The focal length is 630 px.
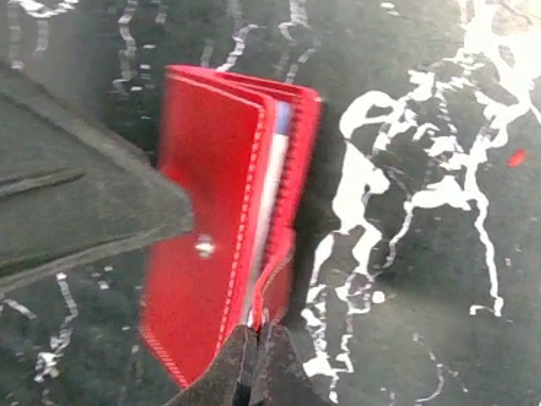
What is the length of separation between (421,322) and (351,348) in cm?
2.9

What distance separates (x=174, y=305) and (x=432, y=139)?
108 mm

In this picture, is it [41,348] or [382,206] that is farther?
[41,348]

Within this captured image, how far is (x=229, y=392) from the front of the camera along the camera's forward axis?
0.096m

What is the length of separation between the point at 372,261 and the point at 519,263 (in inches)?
2.05

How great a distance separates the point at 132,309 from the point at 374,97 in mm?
135

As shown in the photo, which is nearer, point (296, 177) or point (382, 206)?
point (296, 177)

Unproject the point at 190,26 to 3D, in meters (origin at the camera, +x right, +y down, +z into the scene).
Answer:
(-0.029, -0.065, 0.241)

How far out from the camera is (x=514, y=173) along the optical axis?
0.695 feet

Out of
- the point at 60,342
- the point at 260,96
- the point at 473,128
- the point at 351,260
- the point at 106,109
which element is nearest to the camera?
the point at 260,96

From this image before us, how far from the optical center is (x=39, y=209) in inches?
6.45

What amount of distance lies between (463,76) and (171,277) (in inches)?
4.81

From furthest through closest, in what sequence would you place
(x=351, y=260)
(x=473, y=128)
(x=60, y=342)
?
(x=60, y=342)
(x=351, y=260)
(x=473, y=128)

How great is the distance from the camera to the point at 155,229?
18.0 cm

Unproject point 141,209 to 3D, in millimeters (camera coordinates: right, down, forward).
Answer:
(-36, 2, 177)

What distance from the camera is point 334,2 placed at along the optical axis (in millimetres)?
223

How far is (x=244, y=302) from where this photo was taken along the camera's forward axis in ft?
0.655

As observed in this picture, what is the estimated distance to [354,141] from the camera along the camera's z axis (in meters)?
0.228

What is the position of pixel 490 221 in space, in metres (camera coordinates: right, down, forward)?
(0.077, 0.006, 0.217)

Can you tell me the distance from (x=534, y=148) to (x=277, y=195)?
87 millimetres

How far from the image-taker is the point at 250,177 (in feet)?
0.628

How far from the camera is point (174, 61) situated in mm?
245

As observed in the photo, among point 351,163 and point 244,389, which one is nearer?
point 244,389
